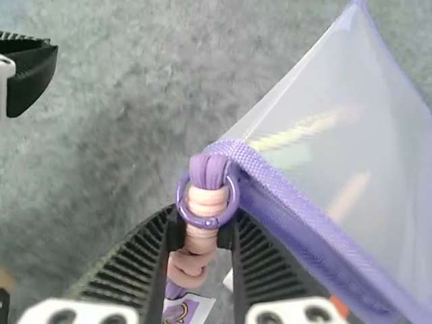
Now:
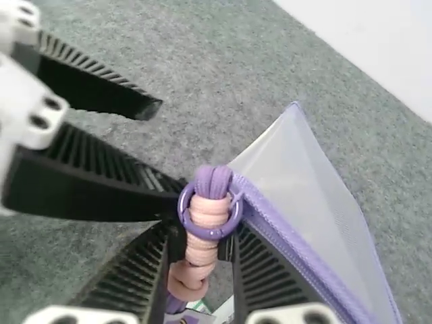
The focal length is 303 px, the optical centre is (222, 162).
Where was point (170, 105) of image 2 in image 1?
[179, 65]
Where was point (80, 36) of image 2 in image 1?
[69, 15]
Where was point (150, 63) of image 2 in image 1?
[147, 23]
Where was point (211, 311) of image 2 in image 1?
hidden
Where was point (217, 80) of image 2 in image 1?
[225, 20]
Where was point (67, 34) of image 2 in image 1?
[55, 17]
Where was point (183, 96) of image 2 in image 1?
[191, 51]
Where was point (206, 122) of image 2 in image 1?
[223, 73]
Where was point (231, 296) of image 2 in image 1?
hidden
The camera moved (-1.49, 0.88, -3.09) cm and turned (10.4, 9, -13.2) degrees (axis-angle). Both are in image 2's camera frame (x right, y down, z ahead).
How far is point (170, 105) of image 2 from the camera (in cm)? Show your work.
In image 1: (179, 65)
Lens distortion: small
With the camera's turn undone = (179, 65) rotated by (-10.4, -9, 13.2) degrees = (149, 108)
Shift in x = 149 − 170 = -21 px
Pixels from centre = 149 − 222 = -73 px
Depth = (focal length × move right − pixels from centre × move ahead) / shift = (303 × (-1.49) − (-73) × (-3.09)) / (-21) = (-451.47 − 225.57) / (-21) = -677.04 / (-21) = 32.2 cm
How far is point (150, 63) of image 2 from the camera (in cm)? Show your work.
In image 1: (147, 23)
Lens distortion: small
With the camera's turn undone = (147, 23) rotated by (-10.4, -9, 13.2) degrees = (129, 62)
Shift in x = 129 − 150 = -21 px
Pixels from centre = 129 − 222 = -93 px
Depth = (focal length × move right − pixels from centre × move ahead) / shift = (303 × (-1.49) − (-93) × (-3.09)) / (-21) = (-451.47 − 287.37) / (-21) = -738.84 / (-21) = 35.2 cm
